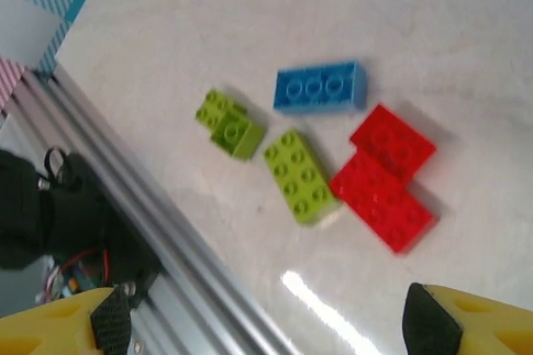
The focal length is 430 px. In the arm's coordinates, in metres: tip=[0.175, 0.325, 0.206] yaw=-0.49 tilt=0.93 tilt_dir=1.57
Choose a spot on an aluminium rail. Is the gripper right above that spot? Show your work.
Aluminium rail: at (187, 266)
Where the gripper would land: (447, 298)
Gap right in the picture ≈ -0.206 m
Gap up in the picture ≈ 0.026 m
Picture right, in the arm's axes = (cos(yaw), sin(yaw)) = (cos(-0.49), sin(-0.49)) = (0.882, -0.471)
Picture up, in the arm's axes = (-sin(yaw), cos(yaw)) = (0.471, 0.882)
Move = gap right × picture right + gap up × picture up = -0.206 × (0.882, -0.471) + 0.026 × (0.471, 0.882) = (-0.169, 0.120) m
Target = tip + move = (0.175, 0.325) + (-0.169, 0.120) = (0.006, 0.445) m
Length of the move = √((-0.169)² + 0.120²) = 0.207 m
Lined up (within 0.02 m)? 0.207 ≥ 0.02, so no
